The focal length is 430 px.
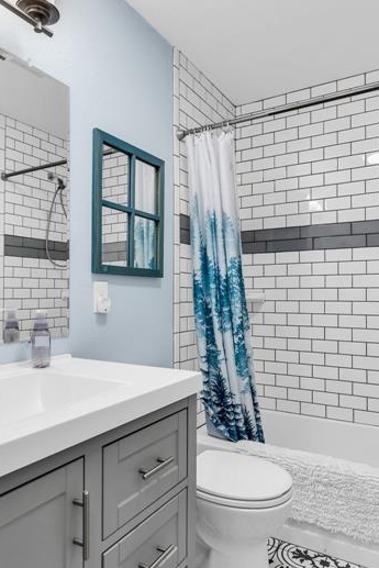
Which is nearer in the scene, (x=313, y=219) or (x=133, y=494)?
(x=133, y=494)

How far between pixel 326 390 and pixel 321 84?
198 cm

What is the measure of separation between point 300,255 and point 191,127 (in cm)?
109

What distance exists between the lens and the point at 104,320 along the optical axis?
6.02ft

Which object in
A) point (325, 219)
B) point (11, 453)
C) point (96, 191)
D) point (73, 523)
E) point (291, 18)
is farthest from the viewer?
point (325, 219)

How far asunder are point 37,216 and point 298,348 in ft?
6.45

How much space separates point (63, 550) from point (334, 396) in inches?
87.2

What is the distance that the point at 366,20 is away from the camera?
85.2 inches

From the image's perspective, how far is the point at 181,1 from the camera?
2.00m

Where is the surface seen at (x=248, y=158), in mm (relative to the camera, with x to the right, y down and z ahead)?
(419, -889, 3057)

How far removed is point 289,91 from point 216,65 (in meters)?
0.62

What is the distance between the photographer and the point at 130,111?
2.00 metres

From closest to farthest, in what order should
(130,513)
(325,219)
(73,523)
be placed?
(73,523) → (130,513) → (325,219)

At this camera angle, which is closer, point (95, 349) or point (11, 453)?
point (11, 453)

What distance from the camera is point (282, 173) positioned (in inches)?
115

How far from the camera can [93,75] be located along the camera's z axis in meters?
1.78

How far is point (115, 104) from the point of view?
190 cm

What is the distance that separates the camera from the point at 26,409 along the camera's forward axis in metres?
1.30

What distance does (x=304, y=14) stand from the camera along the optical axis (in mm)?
2111

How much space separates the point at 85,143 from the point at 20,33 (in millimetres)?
429

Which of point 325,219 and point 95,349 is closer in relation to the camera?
point 95,349

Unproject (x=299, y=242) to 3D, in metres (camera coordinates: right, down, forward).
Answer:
(0.73, -0.28, 2.88)

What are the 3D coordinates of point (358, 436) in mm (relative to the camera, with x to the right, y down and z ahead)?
(1018, 919, 2633)
